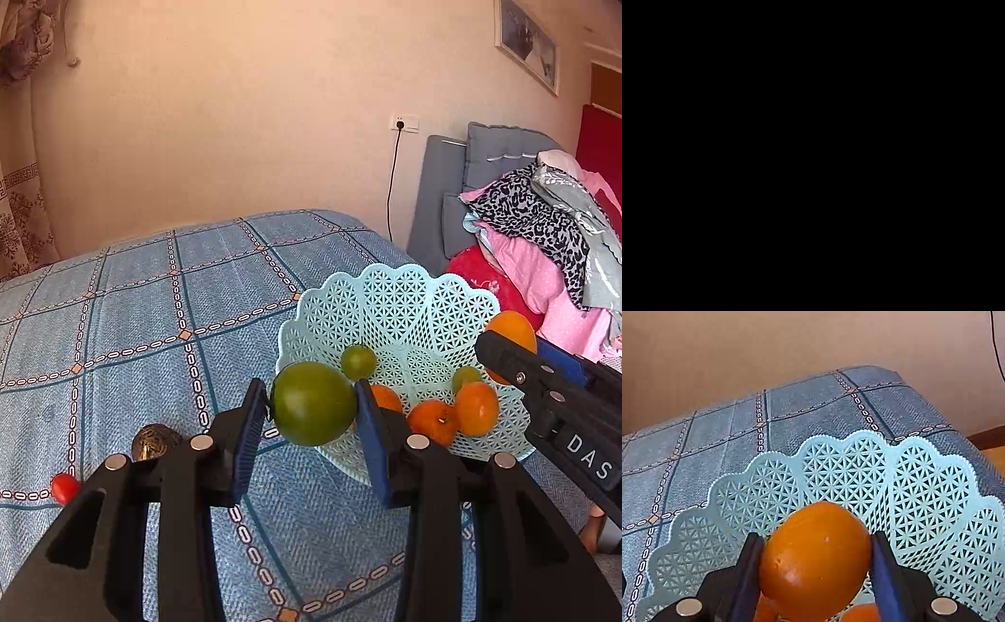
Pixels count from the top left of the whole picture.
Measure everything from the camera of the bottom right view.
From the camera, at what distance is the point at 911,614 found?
3.06 inches

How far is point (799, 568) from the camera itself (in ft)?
0.341

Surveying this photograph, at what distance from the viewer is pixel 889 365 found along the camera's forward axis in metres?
1.204

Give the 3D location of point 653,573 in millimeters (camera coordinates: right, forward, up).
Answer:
(-104, 202, -71)

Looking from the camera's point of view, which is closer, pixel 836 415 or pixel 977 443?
pixel 836 415

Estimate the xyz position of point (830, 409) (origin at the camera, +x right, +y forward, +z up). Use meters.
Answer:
(0.021, 0.414, 0.069)

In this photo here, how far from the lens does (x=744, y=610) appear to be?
0.089m

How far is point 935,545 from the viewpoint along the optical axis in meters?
0.205

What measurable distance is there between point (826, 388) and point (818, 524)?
0.404 meters

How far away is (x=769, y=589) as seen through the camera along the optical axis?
0.107 metres

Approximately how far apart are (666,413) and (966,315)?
3.910ft

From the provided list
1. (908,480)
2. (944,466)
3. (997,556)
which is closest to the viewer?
(997,556)

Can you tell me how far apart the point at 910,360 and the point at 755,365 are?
0.566 meters

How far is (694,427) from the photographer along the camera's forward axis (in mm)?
513

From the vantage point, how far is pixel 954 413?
4.415 ft

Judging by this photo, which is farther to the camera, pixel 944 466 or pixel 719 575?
pixel 944 466

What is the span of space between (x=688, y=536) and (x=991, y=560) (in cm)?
19.7

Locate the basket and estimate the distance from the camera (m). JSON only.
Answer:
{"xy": [937, 488], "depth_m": 0.215}
